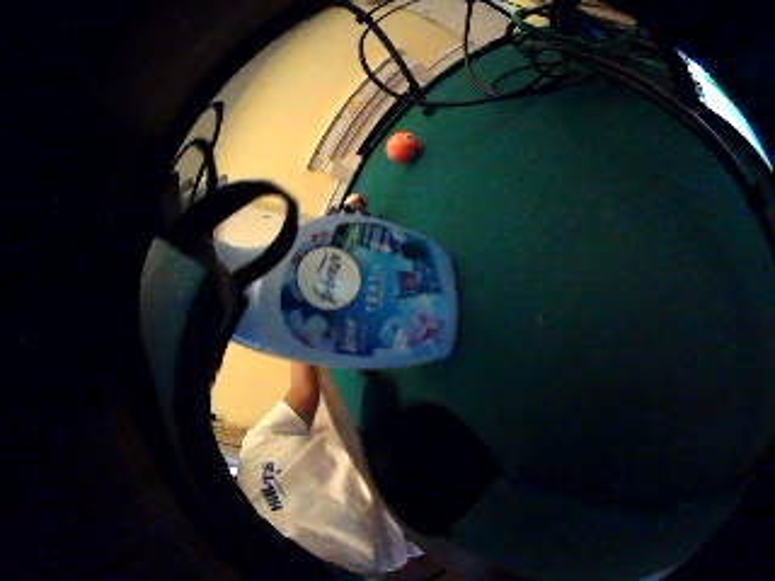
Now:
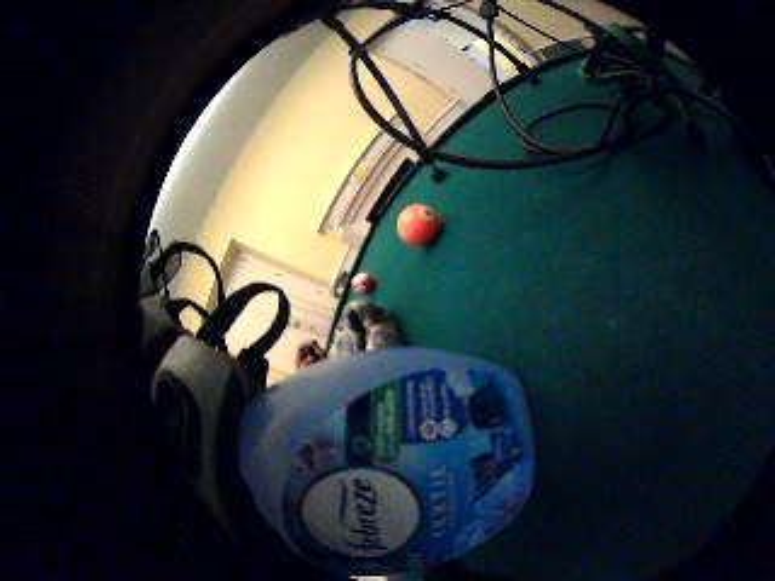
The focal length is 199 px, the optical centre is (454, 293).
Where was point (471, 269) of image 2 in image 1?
[435, 178]
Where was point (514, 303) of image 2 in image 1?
[456, 193]
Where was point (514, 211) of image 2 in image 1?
[471, 138]
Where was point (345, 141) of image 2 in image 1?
[338, 77]
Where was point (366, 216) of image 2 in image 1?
[357, 150]
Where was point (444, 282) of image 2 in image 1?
[417, 189]
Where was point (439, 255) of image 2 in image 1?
[416, 171]
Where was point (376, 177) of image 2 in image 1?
[370, 111]
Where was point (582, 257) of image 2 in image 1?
[498, 161]
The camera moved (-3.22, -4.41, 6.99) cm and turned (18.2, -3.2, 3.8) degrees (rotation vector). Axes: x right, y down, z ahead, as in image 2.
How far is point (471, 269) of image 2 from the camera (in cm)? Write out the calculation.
Match in image 1: (435, 178)
Lens distortion: too large to triangulate
Depth ≈ 18.4 cm
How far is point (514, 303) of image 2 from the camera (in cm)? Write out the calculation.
Match in image 1: (456, 193)
Lens distortion: too large to triangulate
Depth ≈ 12.8 cm
